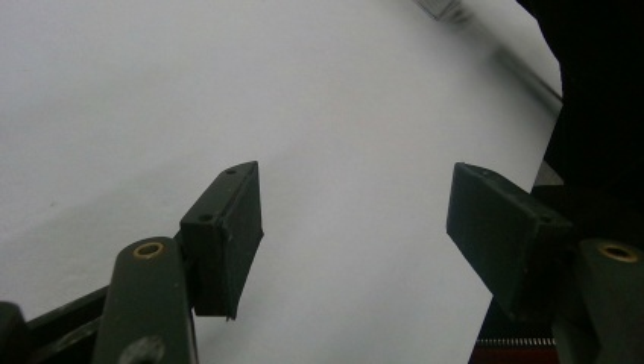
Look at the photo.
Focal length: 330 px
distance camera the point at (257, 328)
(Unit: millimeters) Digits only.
139

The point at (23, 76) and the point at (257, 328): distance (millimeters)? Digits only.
150

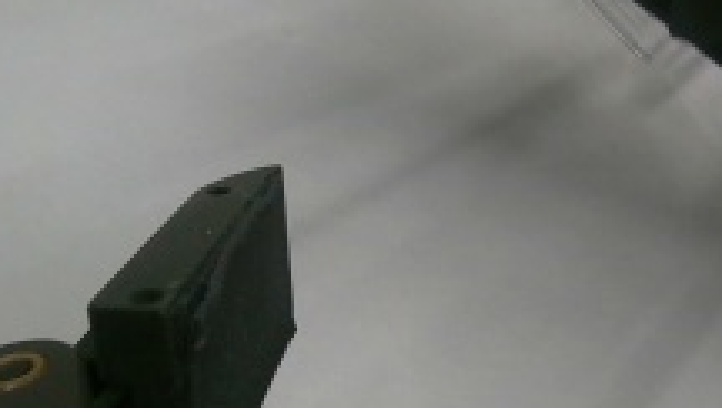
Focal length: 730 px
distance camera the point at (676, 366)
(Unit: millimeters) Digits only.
253

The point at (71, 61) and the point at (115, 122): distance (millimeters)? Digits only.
22

